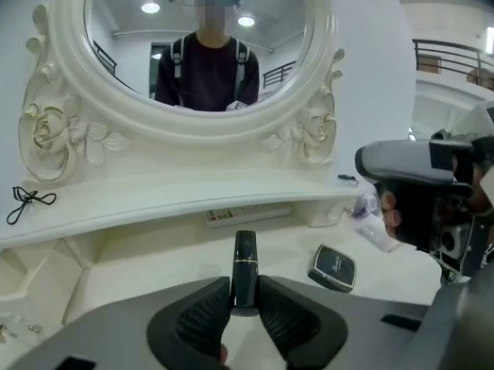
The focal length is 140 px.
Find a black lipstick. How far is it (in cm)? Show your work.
Pixel: (245, 265)
Edge pixels: (232, 272), (257, 272)
Size in pixels = 257 − 232 = 25 px
Physical size ≈ 1.9 cm
Depth = focal length × physical size ÷ size in pixels = 140 × 1.9 ÷ 25 = 10.6 cm
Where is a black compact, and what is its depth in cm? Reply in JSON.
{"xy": [332, 267], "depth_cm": 17.3}
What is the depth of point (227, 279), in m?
0.10
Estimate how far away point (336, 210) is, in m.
0.27
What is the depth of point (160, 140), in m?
0.19
